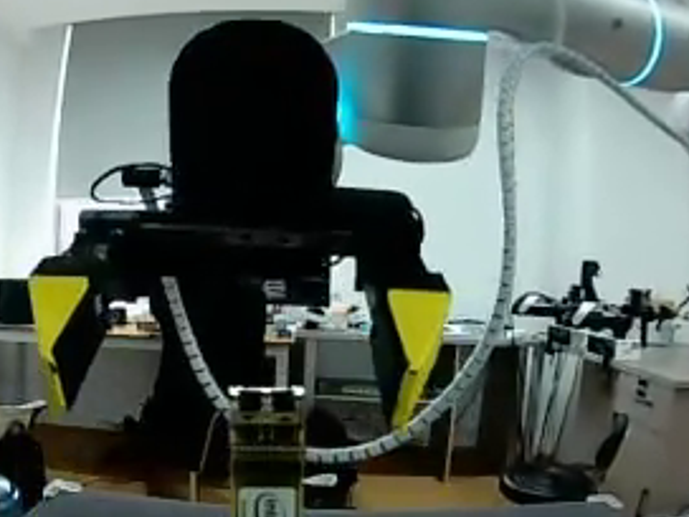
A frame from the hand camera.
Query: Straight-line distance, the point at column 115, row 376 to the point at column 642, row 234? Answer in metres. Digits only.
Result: 3.23
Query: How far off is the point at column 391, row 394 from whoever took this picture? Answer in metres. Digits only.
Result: 0.15
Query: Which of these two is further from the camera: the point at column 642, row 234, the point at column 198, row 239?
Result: point at column 642, row 234
